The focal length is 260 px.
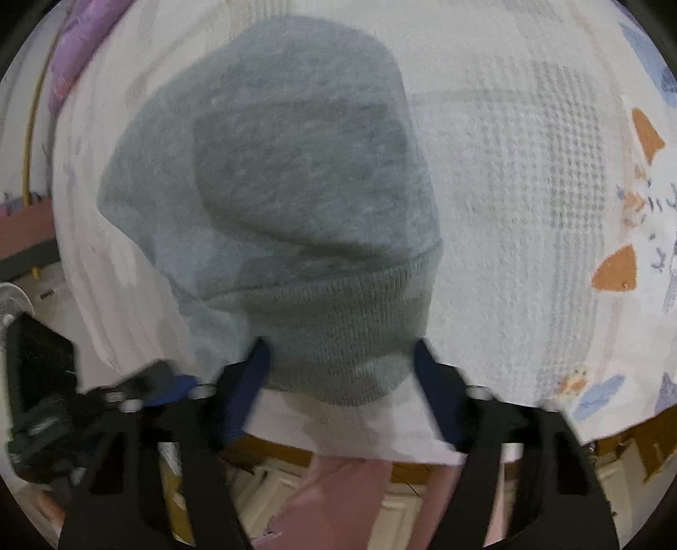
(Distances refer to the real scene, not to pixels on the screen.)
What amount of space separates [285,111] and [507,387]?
0.208 meters

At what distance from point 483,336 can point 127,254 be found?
38.4cm

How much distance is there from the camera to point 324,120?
0.107m

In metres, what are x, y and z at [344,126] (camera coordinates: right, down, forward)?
(0.003, -0.070, 0.107)

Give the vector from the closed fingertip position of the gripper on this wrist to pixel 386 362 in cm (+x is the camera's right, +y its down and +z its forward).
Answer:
(2.6, 1.2, 1.1)

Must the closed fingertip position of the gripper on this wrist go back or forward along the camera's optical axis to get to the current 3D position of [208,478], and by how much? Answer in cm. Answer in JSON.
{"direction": "back", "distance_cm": 8.7}

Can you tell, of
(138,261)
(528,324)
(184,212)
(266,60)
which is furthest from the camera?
(138,261)

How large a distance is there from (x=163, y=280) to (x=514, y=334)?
30.9 centimetres

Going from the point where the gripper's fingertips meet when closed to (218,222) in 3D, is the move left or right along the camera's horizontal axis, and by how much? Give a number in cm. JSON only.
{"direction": "left", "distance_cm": 7.3}

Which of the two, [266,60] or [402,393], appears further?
[402,393]

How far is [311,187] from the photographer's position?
0.116m

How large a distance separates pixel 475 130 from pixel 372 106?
0.170ft

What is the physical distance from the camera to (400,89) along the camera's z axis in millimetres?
104

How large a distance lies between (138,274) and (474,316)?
349 millimetres

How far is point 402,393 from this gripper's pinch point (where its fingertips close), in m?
0.068

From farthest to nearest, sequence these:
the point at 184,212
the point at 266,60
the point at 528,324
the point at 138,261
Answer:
the point at 138,261 > the point at 184,212 > the point at 528,324 > the point at 266,60

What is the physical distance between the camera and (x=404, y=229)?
0.383 feet

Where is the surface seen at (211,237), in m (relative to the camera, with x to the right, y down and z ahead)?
(-0.079, -0.025, 0.149)

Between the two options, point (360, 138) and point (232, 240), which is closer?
point (360, 138)

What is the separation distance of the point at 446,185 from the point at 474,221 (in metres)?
0.023

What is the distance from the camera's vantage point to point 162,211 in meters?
0.159

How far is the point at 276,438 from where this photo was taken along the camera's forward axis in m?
0.248

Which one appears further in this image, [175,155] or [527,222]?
[175,155]

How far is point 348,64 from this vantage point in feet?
0.318

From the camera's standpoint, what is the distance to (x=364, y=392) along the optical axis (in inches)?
5.78

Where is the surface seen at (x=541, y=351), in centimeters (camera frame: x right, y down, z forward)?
(12.5, 4.6, 12.1)

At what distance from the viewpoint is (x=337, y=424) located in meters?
0.193
